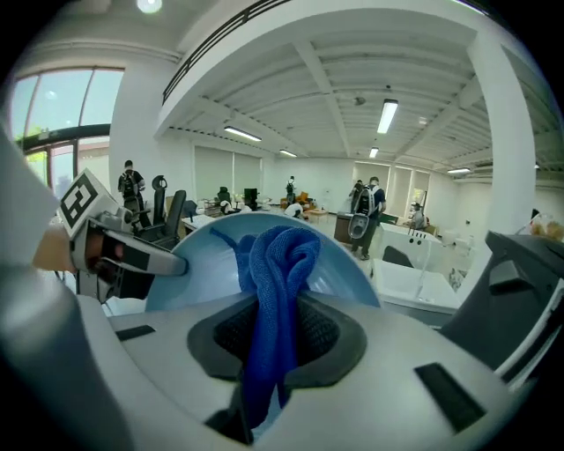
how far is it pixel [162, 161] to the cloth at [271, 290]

14.8 feet

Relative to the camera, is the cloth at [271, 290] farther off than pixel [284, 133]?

nope

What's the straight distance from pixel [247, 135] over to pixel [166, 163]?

7.9 feet

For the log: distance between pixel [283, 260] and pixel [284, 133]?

14.7 feet

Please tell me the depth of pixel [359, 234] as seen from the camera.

6.9 feet

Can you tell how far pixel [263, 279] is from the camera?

0.3 feet

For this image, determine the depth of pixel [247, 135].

9.9 feet

